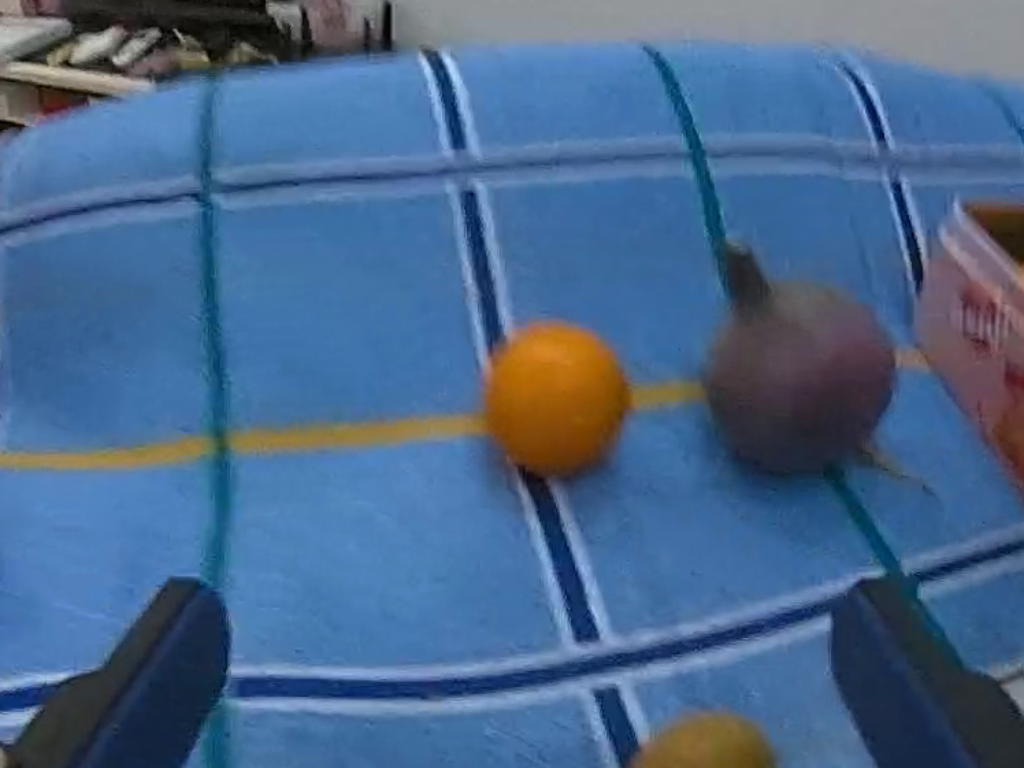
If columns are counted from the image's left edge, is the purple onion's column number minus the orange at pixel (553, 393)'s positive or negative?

Positive.

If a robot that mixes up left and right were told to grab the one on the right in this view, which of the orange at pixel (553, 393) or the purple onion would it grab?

The orange.

